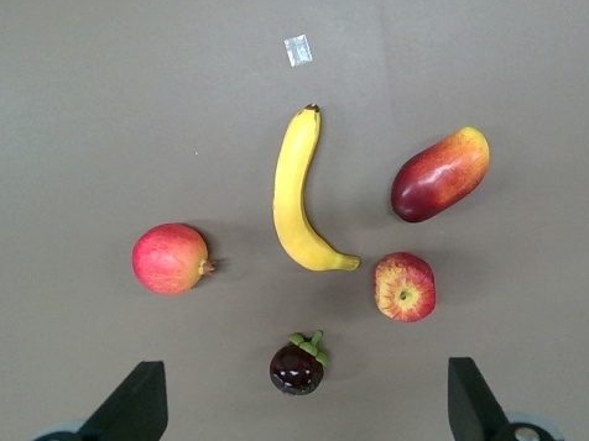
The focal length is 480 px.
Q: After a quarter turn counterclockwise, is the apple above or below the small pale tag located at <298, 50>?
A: above
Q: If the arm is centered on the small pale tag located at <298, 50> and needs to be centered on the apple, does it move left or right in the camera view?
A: right
